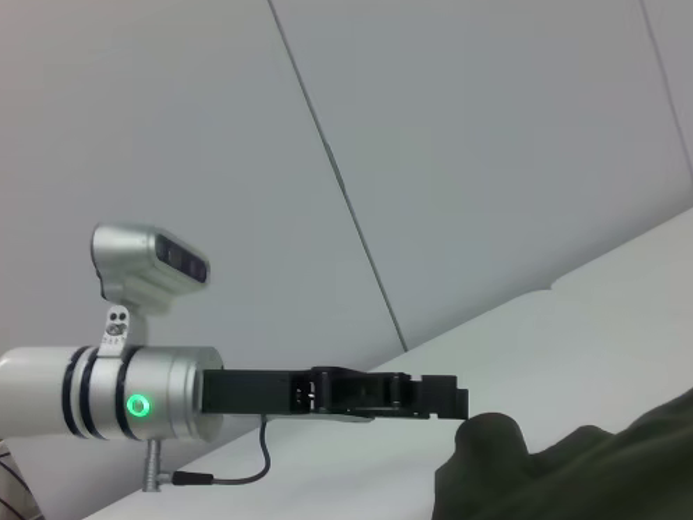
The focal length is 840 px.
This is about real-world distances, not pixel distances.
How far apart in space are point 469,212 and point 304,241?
18.2 cm

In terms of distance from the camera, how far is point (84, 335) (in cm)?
78.0

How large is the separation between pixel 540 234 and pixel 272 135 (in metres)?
0.317

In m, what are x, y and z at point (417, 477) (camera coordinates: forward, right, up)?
(0.600, 0.051, -0.155)

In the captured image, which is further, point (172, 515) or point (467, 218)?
point (467, 218)

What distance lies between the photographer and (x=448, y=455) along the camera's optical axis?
61.4cm

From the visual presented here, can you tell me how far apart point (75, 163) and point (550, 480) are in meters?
0.490

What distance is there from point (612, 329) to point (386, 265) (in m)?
0.243

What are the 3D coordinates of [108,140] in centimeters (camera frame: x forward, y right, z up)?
(76.0, -21.4, 10.8)

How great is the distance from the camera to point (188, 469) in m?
0.794

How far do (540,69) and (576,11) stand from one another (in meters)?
0.069

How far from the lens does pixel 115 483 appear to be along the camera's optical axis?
812 millimetres

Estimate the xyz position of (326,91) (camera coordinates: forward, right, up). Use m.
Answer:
(0.821, -0.019, 0.163)

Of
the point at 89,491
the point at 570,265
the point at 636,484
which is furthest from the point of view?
the point at 570,265

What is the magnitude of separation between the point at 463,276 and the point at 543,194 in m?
0.124

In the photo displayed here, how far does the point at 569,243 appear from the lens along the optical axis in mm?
939

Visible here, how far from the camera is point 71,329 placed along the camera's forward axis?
775 mm

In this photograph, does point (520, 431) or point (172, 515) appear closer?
point (520, 431)

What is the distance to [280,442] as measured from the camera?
765mm

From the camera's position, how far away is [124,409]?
18.08 inches

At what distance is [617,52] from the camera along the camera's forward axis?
92.0 centimetres

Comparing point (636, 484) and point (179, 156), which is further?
point (179, 156)

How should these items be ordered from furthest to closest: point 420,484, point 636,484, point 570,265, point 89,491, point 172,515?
point 570,265
point 89,491
point 172,515
point 420,484
point 636,484
